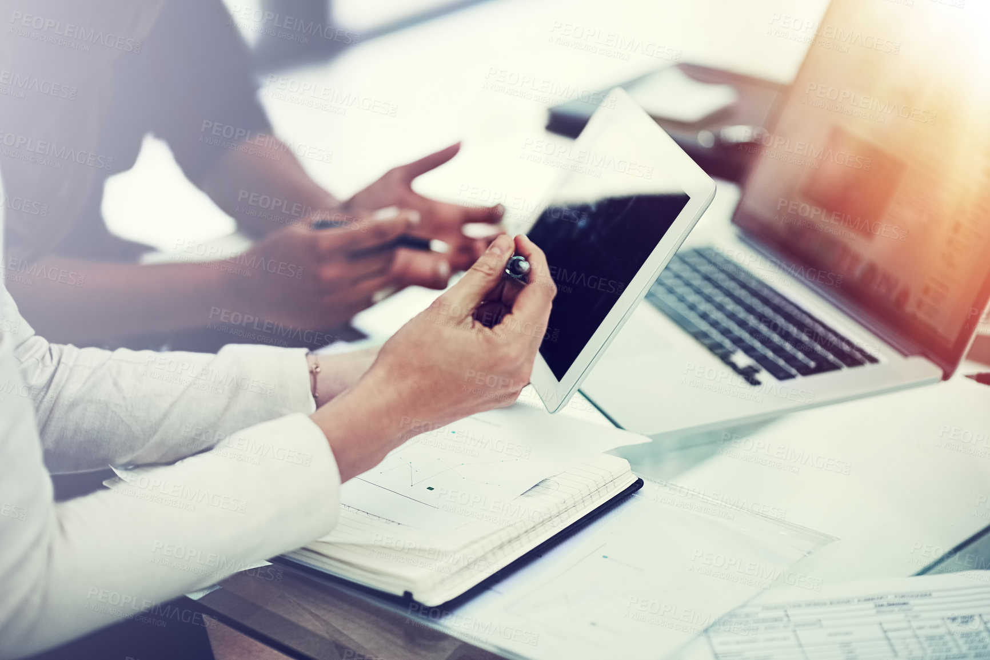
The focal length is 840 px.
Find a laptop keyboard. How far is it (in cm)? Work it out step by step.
Location: (747, 319)
Edges: (661, 275), (872, 363)
Span in the image = sqrt((872 - 661)^2 + (363 - 275)^2) = 229 px
Real span: about 18.2 cm
Distance = focal length * real span / span in the image = 840 * 18.2 / 229 = 66.8 cm
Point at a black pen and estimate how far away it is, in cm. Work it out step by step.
Location: (394, 242)
Edges: (313, 223), (450, 246)
Span in the image = sqrt((450 - 313)^2 + (246 - 223)^2) = 139 px
Real span: about 12.6 cm
Distance = focal length * real span / span in the image = 840 * 12.6 / 139 = 76.1 cm
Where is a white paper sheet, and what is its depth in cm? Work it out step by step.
Location: (474, 466)
Edges: (343, 503), (643, 437)
Span in the image = sqrt((643 - 343)^2 + (503 - 437)^2) = 307 px
Real span: about 19.6 cm
Distance = focal length * real span / span in the image = 840 * 19.6 / 307 = 53.6 cm
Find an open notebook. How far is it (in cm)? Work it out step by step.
Location: (463, 534)
Edges: (291, 558), (642, 484)
Span in the image = sqrt((642 - 291)^2 + (558 - 484)^2) = 359 px
Real span: about 19.7 cm
Distance = focal length * real span / span in the image = 840 * 19.7 / 359 = 46.1 cm
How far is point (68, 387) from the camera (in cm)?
57.6
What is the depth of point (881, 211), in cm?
67.7
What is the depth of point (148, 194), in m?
1.054
